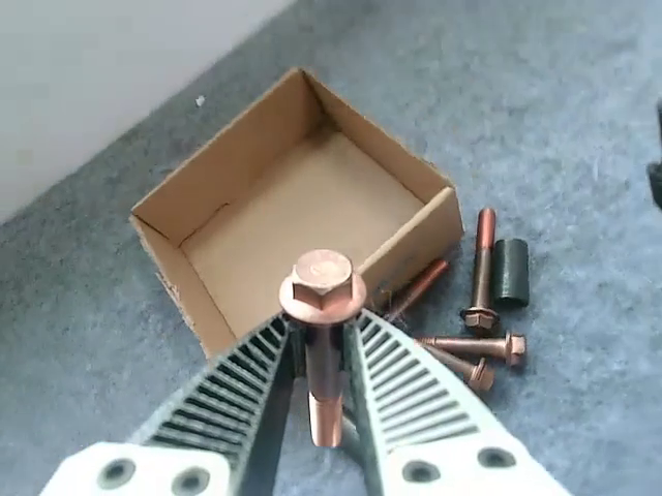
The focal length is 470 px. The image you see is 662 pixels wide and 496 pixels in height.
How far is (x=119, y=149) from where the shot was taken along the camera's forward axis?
1.404ft

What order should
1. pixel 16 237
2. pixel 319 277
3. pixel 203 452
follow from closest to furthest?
pixel 203 452 < pixel 319 277 < pixel 16 237

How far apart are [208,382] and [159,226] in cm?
24.9

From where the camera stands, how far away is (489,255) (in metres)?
0.263

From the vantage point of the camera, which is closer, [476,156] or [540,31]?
[476,156]

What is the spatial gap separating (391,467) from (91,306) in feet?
1.121

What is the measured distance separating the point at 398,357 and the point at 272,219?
0.783ft

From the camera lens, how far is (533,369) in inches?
9.38

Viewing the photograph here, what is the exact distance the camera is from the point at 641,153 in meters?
0.267

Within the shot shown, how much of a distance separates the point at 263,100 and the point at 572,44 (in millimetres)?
210

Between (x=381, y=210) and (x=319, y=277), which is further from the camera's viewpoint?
(x=381, y=210)

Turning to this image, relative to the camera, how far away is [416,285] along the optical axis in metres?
0.269

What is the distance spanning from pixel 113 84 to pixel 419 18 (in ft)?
0.862

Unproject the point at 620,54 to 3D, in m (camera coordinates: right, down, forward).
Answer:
(0.185, -0.124, 0.298)

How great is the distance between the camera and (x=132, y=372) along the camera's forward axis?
0.317 m

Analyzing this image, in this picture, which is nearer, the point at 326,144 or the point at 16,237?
the point at 326,144

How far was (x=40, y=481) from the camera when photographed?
302mm

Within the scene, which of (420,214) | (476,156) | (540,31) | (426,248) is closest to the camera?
(420,214)

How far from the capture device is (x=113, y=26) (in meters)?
0.375

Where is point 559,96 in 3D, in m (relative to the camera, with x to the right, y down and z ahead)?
(0.146, -0.097, 0.300)

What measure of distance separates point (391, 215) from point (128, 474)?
24.5cm

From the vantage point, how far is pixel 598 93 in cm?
29.2

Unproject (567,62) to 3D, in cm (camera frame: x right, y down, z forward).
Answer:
(15.6, -12.2, 30.9)
